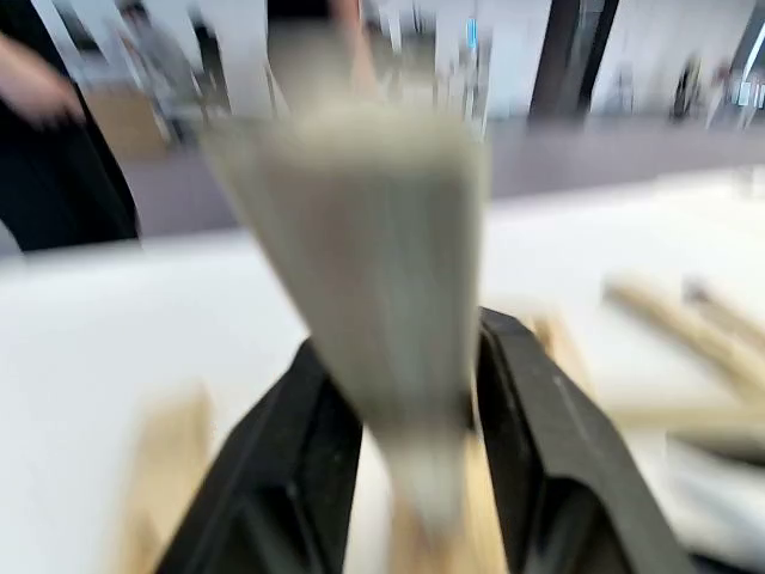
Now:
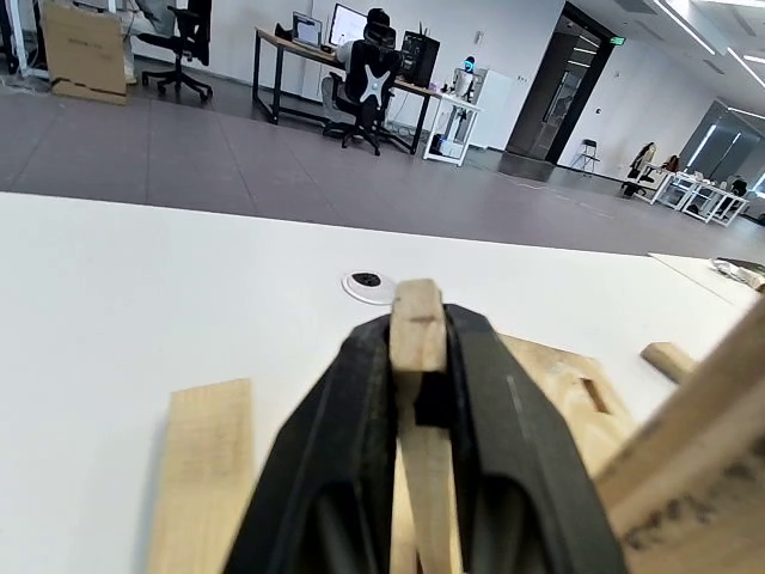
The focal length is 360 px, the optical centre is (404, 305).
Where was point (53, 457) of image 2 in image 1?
[57, 437]
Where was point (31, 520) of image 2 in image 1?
[42, 479]
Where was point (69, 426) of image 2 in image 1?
[68, 415]
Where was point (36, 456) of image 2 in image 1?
[45, 438]
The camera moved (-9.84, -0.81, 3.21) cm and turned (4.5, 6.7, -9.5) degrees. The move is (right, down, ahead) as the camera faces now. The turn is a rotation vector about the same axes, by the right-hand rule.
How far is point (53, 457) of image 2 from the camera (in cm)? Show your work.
Same point in image 1: (57, 437)
Lens distortion: small
With the camera's turn undone = (57, 437) rotated by (-4.5, -6.7, 9.5) degrees = (-71, 417)
Shift in x = -71 - 53 = -124 px
Pixels from centre = -71 - 404 = -475 px
Depth = (focal length × move right - pixels from centre × move ahead) / shift = (360 × (-9.84) - (-475) × 3.21) / (-124) = (-3542.4 - (-1524.75)) / (-124) = -2017.65 / (-124) = 16.3 cm
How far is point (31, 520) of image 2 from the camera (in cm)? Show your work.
Same point in image 1: (42, 479)
Lens distortion: small
With the camera's turn undone = (42, 479) rotated by (-4.5, -6.7, 9.5) degrees = (-105, 466)
Shift in x = -105 - 31 = -136 px
Pixels from centre = -105 - 404 = -509 px
Depth = (focal length × move right - pixels from centre × move ahead) / shift = (360 × (-9.84) - (-509) × 3.21) / (-136) = (-3542.4 - (-1633.89)) / (-136) = -1908.51 / (-136) = 14.0 cm
